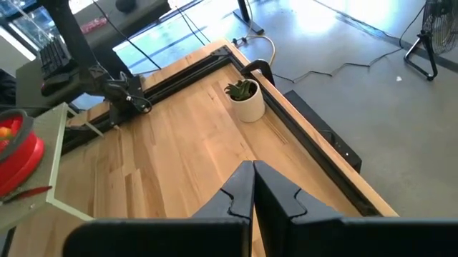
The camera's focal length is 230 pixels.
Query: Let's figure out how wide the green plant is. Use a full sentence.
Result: The physical width of the green plant comes out to 5.4 cm.
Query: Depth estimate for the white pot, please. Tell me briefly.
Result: The camera depth at the white pot is 53.1 cm.
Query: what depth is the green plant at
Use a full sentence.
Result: The camera is separated from the green plant by 53.1 cm.
